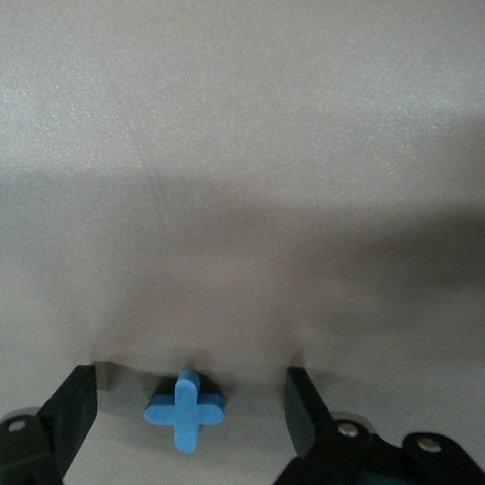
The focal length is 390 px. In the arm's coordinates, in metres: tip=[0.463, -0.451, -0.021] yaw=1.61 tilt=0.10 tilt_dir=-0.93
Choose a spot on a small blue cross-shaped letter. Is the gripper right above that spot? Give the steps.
Small blue cross-shaped letter: pixel (187, 409)
Where the gripper would land: (189, 394)
Offset right in the image ≈ 0.002 m
Offset up in the image ≈ 0.005 m (measured parallel to the ground, though from here the point appears below the landing spot)
Image right, in the arm's axes = (cos(yaw), sin(yaw)) = (cos(1.61), sin(1.61)) = (-0.039, 0.999)
Image up, in the arm's axes = (-sin(yaw), cos(yaw)) = (-0.999, -0.039)
Move = offset right × image right + offset up × image up = 0.002 × (-0.039, 0.999) + 0.005 × (-0.999, -0.039) = (-0.005, 0.002) m
Goal = tip + move = (0.463, -0.451) + (-0.005, 0.002) = (0.458, -0.449) m
Length of the move = √((-0.005)² + 0.002²) = 0.005 m
Lined up (within 0.02 m)? 0.005 < 0.02, so yes
